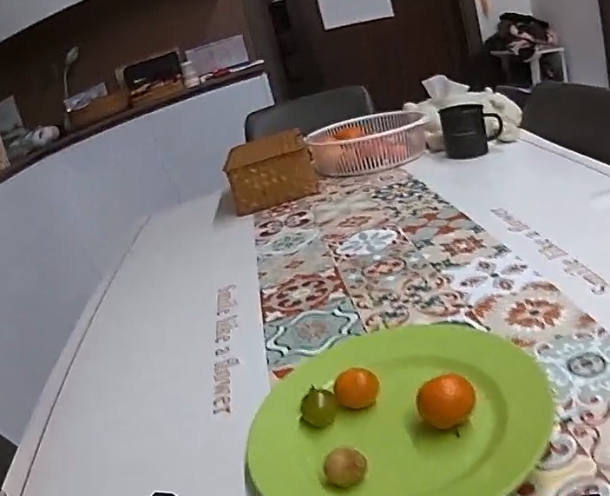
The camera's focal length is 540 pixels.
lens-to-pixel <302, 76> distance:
240.7 cm
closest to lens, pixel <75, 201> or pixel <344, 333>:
Pixel <344, 333>
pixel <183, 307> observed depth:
68.5 cm
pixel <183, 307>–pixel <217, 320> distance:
8.6 cm
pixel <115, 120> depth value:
194.3 cm
